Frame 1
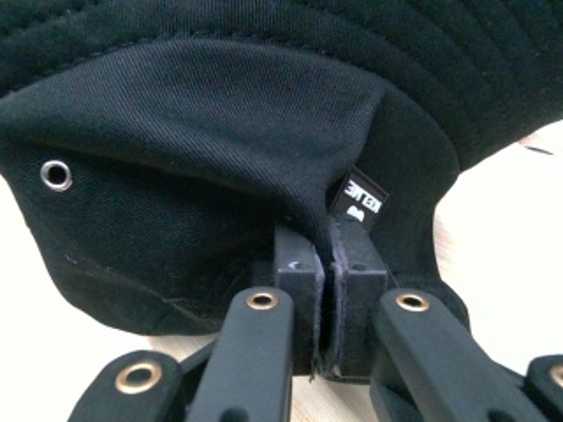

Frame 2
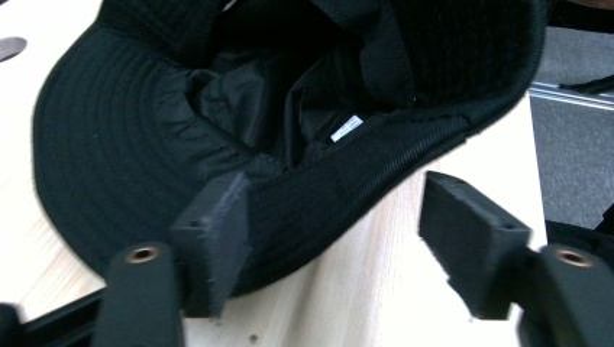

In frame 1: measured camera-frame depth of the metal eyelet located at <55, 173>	9 cm.
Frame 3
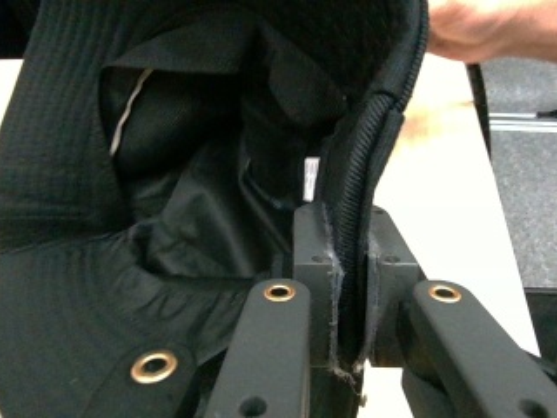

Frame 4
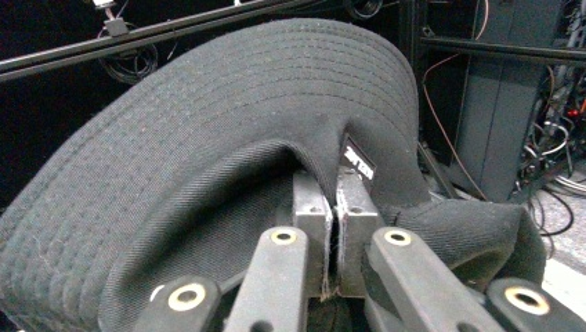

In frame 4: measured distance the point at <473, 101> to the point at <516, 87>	15 cm.
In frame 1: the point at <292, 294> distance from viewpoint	8 cm.
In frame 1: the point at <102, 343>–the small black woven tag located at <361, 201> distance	16 cm.
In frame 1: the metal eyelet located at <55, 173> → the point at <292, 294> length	6 cm.
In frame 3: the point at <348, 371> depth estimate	9 cm.
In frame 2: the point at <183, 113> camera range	24 cm.
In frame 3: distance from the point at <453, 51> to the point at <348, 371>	26 cm.
